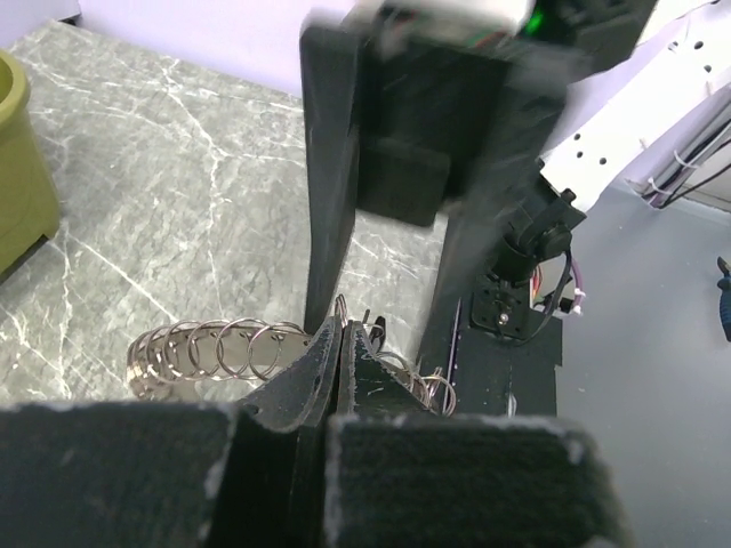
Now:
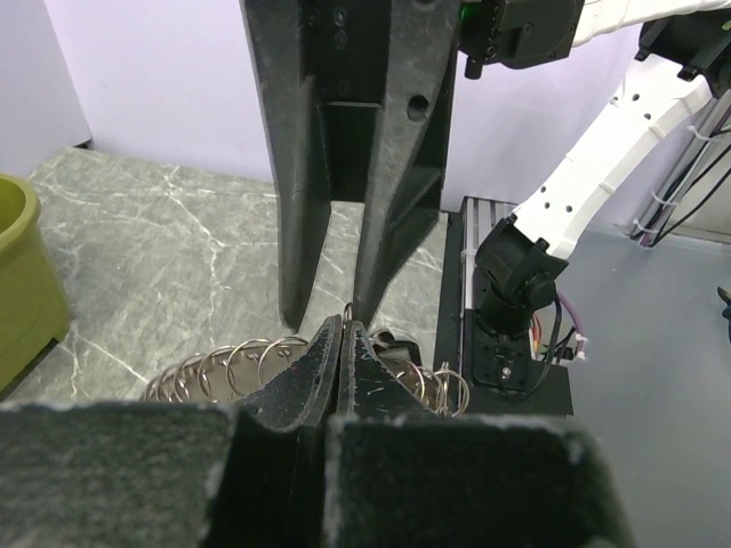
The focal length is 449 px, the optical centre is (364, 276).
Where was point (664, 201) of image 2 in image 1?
[685, 163]
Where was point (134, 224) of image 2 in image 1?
[129, 119]
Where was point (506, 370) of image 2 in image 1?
[504, 316]
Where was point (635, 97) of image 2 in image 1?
[698, 45]
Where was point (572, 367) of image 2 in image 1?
[567, 319]
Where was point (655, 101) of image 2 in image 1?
[718, 53]
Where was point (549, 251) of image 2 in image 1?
[574, 203]
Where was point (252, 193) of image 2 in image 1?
[259, 100]
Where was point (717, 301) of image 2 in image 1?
[715, 271]
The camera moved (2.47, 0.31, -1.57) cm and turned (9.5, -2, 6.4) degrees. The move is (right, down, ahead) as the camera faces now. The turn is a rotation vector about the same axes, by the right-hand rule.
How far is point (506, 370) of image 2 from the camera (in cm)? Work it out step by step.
In image 1: (504, 316)
Lens distortion: small
Corrected for the turn = (504, 316) rotated by (-9.5, 2, -6.4) degrees = (533, 376)
Disparity in x = 533 − 506 = 27 px
Pixels from centre = 533 − 364 = 169 px
Depth = (focal length × move right − pixels from centre × move ahead) / disparity = (449 × 2.47 − 169 × (-1.57)) / 27 = (1109.03 − (-265.33)) / 27 = 1374.36 / 27 = 50.9 cm
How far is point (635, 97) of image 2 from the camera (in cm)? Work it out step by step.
In image 1: (698, 45)
Lens distortion: small
Corrected for the turn = (698, 45) rotated by (-9.5, 2, -6.4) degrees = (674, 94)
Disparity in x = 674 − 635 = 39 px
Pixels from centre = 674 − 364 = 310 px
Depth = (focal length × move right − pixels from centre × move ahead) / disparity = (449 × 2.47 − 310 × (-1.57)) / 39 = (1109.03 − (-486.7)) / 39 = 1595.73 / 39 = 40.9 cm
